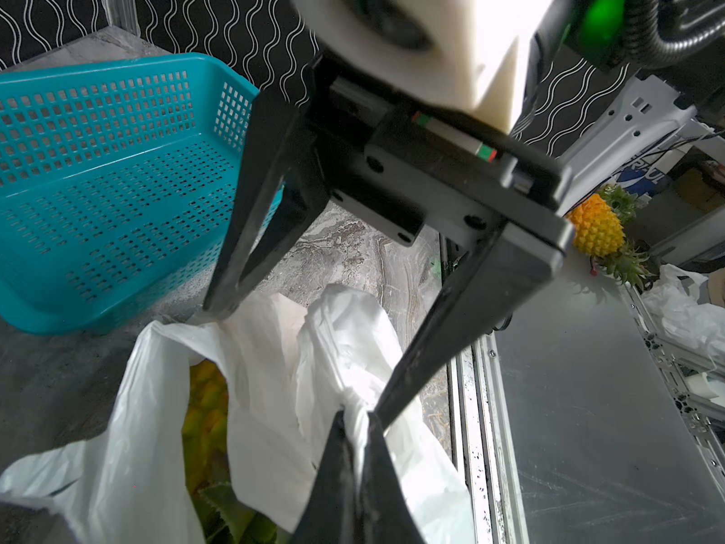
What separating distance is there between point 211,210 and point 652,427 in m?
0.79

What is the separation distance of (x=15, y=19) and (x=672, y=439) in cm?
122.1

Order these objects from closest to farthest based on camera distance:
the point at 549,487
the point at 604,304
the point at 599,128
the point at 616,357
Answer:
the point at 599,128 < the point at 549,487 < the point at 616,357 < the point at 604,304

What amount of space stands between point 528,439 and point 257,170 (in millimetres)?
481

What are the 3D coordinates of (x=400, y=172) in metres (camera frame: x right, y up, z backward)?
(0.013, 0.031, -0.100)

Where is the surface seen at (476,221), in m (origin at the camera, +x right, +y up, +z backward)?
(0.038, 0.016, -0.102)

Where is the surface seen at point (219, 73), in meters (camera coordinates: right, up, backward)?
(-0.211, 0.275, -0.437)

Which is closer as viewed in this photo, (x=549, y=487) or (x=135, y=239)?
(x=135, y=239)

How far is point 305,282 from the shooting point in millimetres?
418

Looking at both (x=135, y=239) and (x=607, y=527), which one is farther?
(x=607, y=527)

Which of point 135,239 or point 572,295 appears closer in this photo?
point 135,239

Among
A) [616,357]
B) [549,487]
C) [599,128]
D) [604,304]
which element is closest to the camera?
[599,128]

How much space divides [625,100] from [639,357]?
543 mm

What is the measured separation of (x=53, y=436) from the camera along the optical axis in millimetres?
249

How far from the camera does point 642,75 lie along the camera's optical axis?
0.30 metres

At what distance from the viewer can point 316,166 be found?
0.429 ft

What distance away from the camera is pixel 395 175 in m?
0.10

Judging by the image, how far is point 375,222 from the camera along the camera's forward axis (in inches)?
5.50

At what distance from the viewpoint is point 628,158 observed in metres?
0.33

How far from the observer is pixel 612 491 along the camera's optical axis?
433mm

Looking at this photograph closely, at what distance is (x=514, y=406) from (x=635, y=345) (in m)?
0.42

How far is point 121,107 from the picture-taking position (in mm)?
374

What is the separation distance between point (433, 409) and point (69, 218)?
18.92 inches
